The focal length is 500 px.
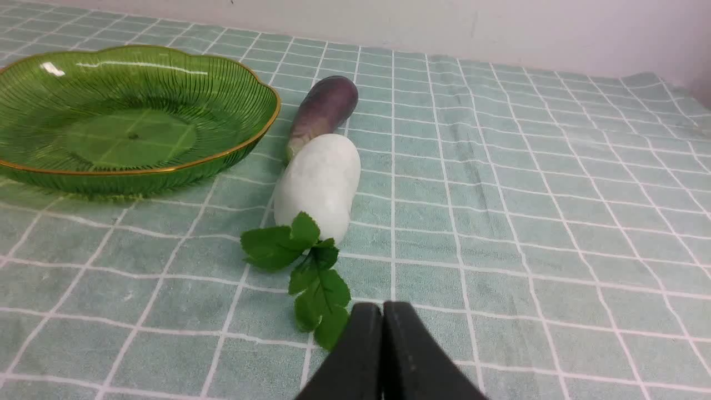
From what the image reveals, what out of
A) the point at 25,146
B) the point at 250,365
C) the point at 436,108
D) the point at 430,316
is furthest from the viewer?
the point at 436,108

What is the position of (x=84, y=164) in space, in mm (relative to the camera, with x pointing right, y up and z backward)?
(-224, 35, -401)

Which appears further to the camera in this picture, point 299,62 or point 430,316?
point 299,62

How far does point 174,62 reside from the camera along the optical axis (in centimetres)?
50.6

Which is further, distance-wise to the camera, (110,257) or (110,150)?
(110,150)

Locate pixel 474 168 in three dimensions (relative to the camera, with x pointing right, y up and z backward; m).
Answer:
(0.102, 0.039, -0.477)

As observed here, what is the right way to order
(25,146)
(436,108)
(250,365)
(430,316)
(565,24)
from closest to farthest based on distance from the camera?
(250,365)
(430,316)
(25,146)
(436,108)
(565,24)

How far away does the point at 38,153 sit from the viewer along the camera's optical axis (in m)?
0.404

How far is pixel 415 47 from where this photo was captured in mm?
739

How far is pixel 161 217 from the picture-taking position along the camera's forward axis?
1.180 feet

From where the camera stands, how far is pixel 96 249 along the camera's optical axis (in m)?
0.327

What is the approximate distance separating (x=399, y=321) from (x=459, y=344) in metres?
0.211

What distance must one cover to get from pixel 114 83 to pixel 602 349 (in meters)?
0.475

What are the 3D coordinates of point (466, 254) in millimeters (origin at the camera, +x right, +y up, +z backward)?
(74, -33, -370)

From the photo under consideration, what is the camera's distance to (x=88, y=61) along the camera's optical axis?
1.581ft

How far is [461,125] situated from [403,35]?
245mm

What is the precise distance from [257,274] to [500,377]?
160mm

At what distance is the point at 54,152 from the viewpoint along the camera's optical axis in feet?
1.349

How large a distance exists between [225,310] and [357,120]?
0.951ft

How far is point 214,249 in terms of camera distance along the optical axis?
0.339 m

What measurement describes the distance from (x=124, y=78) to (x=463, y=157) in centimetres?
33.9

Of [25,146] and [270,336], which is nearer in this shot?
[270,336]

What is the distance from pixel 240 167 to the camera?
425mm
